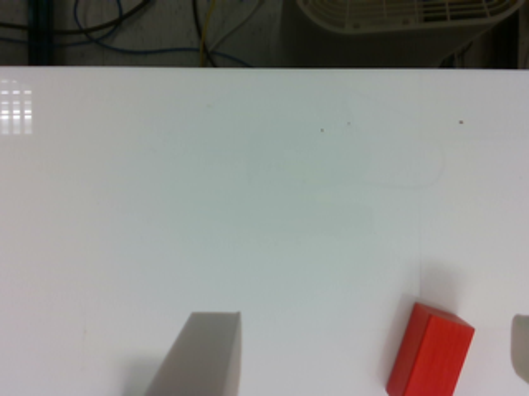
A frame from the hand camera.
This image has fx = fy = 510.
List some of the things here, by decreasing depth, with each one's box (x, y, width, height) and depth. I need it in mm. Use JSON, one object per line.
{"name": "black cable", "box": [0, 0, 154, 35], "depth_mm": 1223}
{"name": "red wooden block", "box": [387, 304, 87, 92], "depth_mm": 294}

